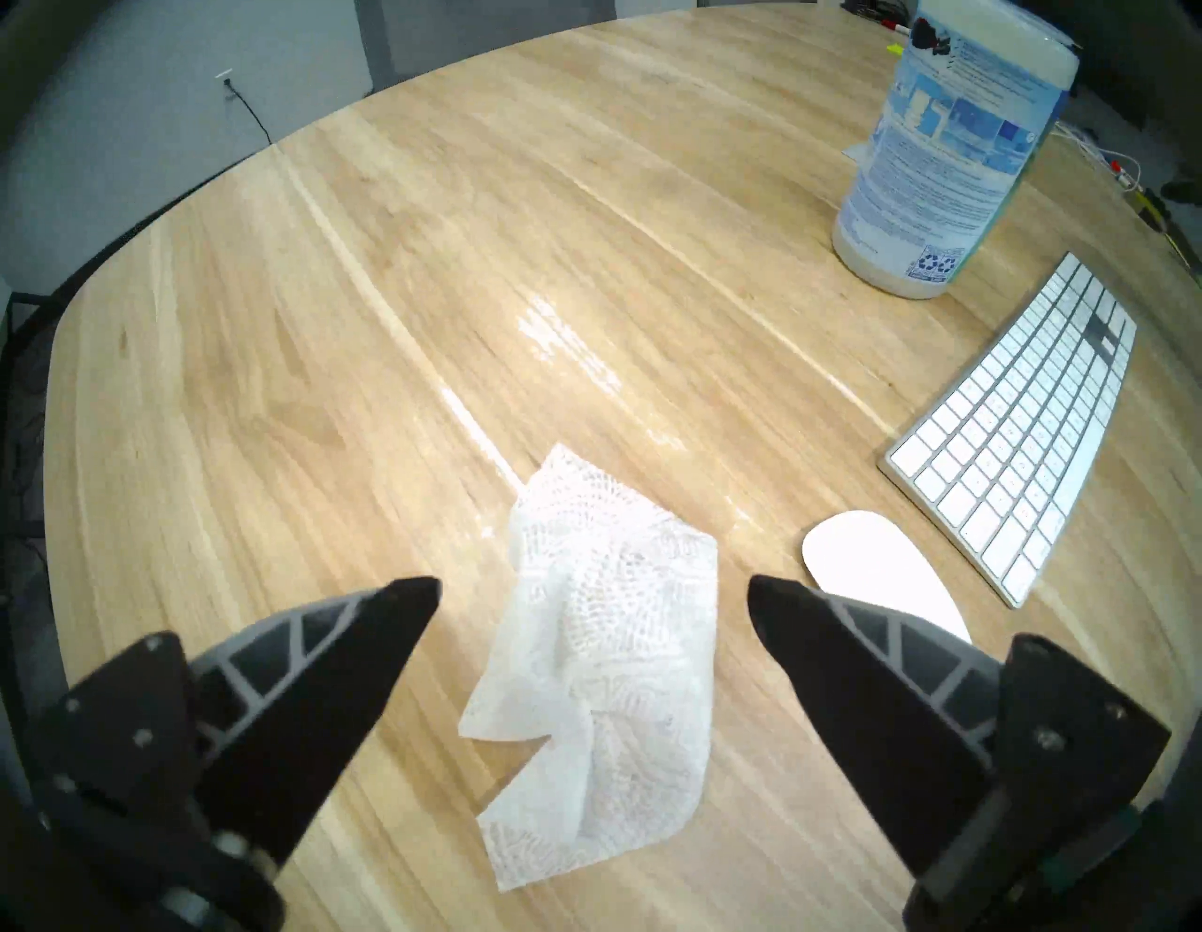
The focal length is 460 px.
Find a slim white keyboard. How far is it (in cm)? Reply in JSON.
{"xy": [995, 464], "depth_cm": 24.5}
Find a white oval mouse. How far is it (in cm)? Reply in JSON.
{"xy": [857, 555], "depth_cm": 21.6}
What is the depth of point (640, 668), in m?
0.198
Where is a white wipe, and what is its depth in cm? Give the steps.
Position in the image: (603, 648)
Opposite edges: (551, 875), (644, 498)
Size in the image = sqrt((644 - 551)**2 + (875 - 498)**2) = 388 px
True size ~ 17.7 cm
Distance = focal length * true size / size in the image = 460 * 17.7 / 388 = 21.0 cm
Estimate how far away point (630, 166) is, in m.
0.391
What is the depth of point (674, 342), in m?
0.293
